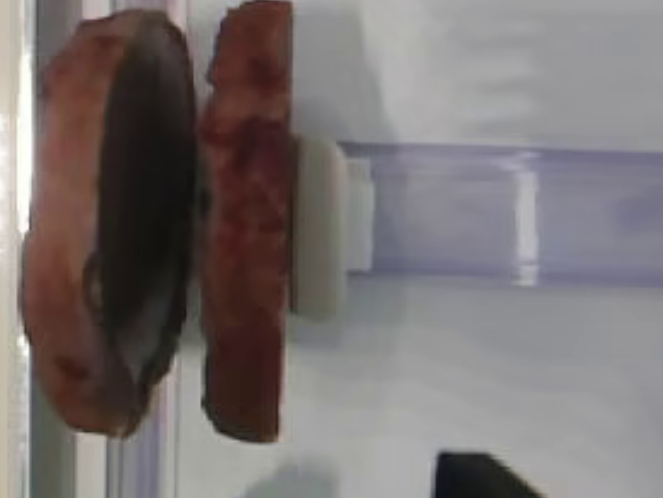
**Question:** Depth estimate for the point at [291, 371], please. Measure in inches.
**Answer:** 11.9 inches

**Question:** Given the point at [170, 83] and the point at [88, 76], return the one farther from the camera.
**Answer:** the point at [170, 83]

**Question:** Find the distance between the point at [545, 49] and the camera. Measure in inches.
**Answer:** 11.7 inches

**Question:** What's the spatial distance between the point at [569, 71] and the point at [545, 49] (inches)?
**Answer:** 0.3 inches

**Question:** Which of these is closer to the viewer: the point at [649, 242] or the point at [165, 182]?
**Answer:** the point at [165, 182]

**Question:** Camera-to-point at [569, 71] range (inches)?
**Answer:** 11.7 inches

